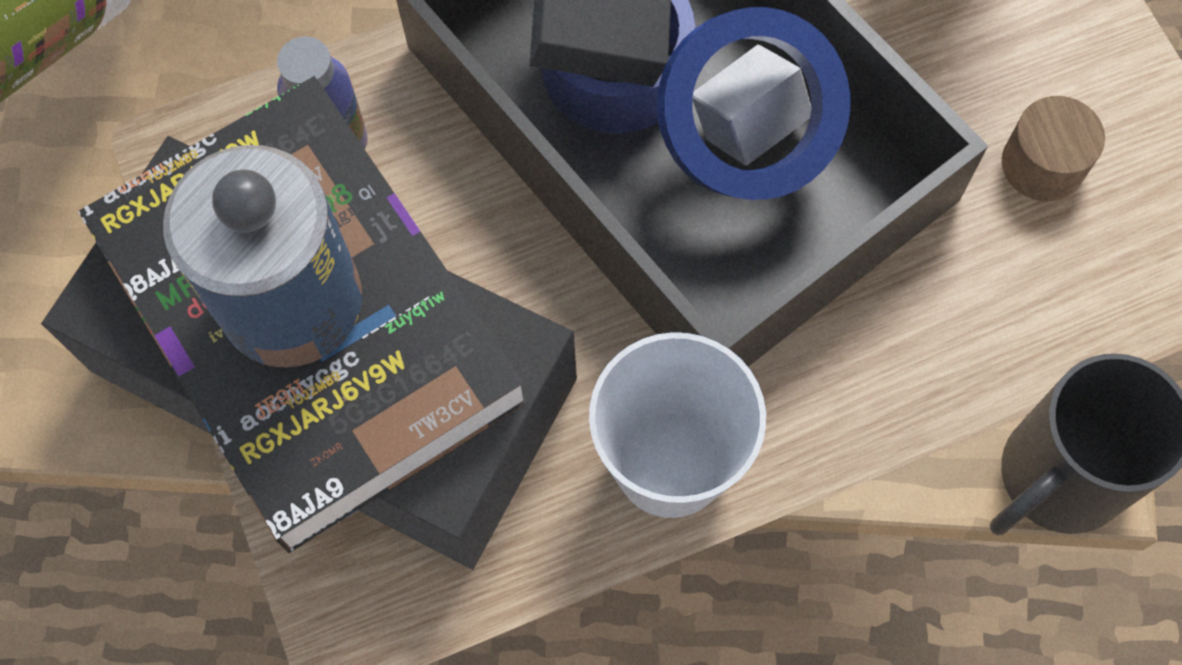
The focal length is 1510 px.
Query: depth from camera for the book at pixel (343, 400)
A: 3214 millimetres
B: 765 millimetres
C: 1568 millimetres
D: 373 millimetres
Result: B
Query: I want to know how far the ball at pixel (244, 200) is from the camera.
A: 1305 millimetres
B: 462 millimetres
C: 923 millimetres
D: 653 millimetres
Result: D
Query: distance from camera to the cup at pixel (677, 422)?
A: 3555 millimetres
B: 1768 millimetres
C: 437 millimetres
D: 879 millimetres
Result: D
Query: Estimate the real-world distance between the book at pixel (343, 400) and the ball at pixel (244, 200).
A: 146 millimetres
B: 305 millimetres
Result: A
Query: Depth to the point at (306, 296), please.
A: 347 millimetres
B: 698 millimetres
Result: B
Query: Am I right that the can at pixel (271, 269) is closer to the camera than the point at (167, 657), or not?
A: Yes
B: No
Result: A
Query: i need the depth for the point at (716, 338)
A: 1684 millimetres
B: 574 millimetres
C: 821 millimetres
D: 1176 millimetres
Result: C
